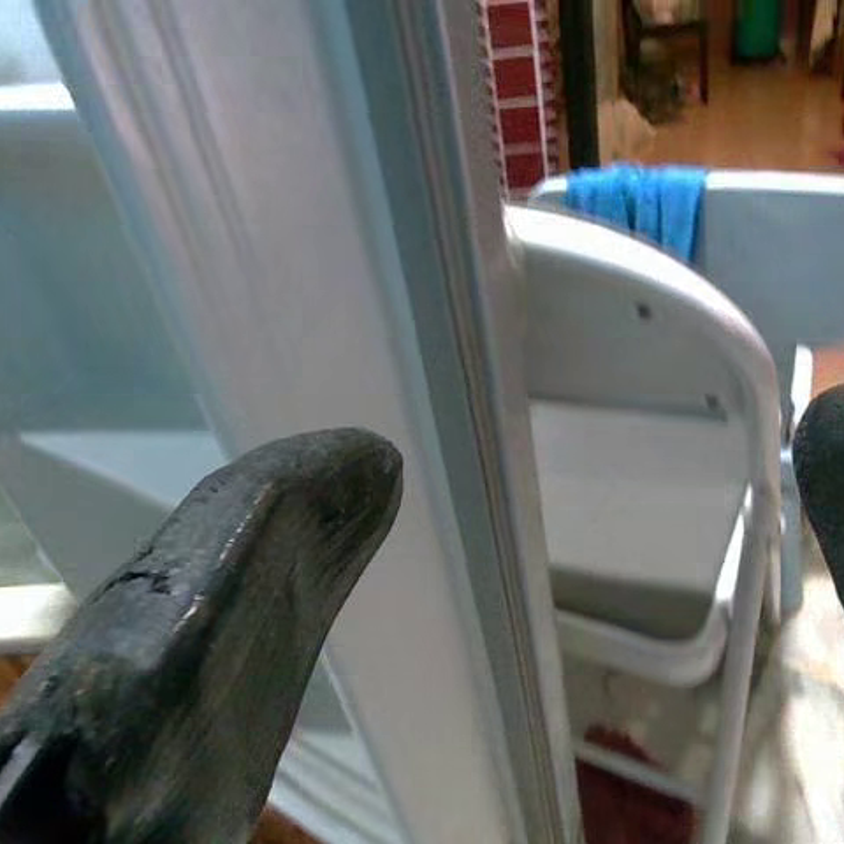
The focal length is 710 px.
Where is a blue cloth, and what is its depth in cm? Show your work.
Pixel: (654, 203)
Edges: (567, 197), (700, 215)
Size in pixels = sqrt((700 - 567)^2 + (215 - 197)^2) = 134 px
Physical size ≈ 13.2 cm
Distance = focal length * physical size / size in pixels = 710 * 13.2 / 134 = 69.9 cm
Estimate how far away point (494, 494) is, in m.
0.313
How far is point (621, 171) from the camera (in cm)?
67.9
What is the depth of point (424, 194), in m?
0.232
